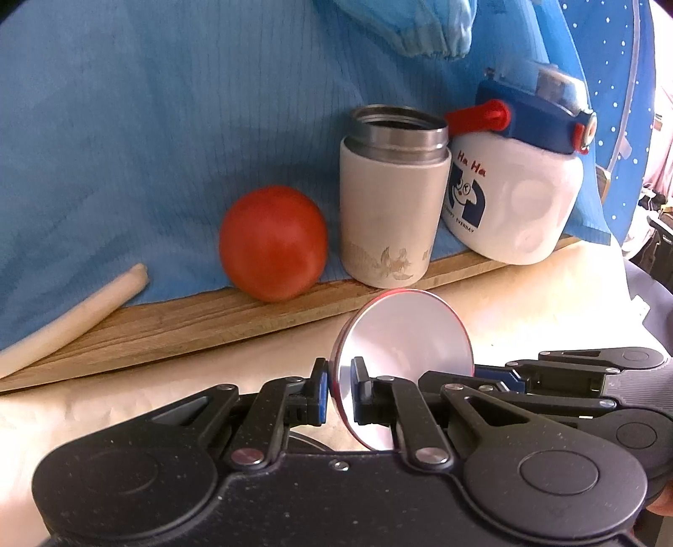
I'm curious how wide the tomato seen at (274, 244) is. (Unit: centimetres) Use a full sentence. The physical width of the tomato seen at (274, 244) comes out to 6.7 cm.
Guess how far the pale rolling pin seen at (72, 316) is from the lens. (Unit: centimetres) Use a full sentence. The pale rolling pin seen at (72, 316) is at a depth of 16.4 cm.
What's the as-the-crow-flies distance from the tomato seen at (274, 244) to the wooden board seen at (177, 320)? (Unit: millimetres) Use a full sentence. The estimated distance from the wooden board seen at (177, 320) to the tomato seen at (274, 244) is 88 mm.
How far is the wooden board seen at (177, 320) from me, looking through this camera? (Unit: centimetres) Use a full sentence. In this image, the depth of the wooden board seen at (177, 320) is roughly 19.1 cm.
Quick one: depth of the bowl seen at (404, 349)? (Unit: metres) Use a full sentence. Along the camera's viewing axis, the bowl seen at (404, 349) is 0.165 m out.
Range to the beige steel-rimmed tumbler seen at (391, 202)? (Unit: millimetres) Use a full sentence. The beige steel-rimmed tumbler seen at (391, 202) has a depth from the camera of 164 mm.
